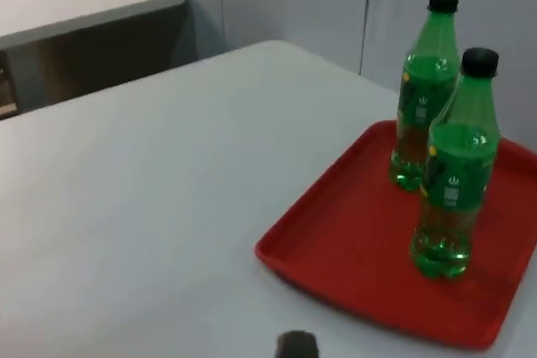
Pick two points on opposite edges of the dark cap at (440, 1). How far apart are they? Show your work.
Real size ≈ 2.9 cm
Edges: (429, 1), (458, 1)
Size in pixels = 458 − 429 = 29 px
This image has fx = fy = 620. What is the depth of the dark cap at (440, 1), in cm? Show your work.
Depth = focal length × real size / size in pixels = 620 × 2.9 / 29 = 62.0 cm
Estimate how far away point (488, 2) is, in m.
0.816
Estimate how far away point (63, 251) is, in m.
0.699
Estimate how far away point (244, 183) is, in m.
0.812
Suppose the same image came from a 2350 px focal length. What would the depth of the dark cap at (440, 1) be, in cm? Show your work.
Depth = focal length × real size / size in pixels = 2350 × 2.9 / 29 = 235.0 cm
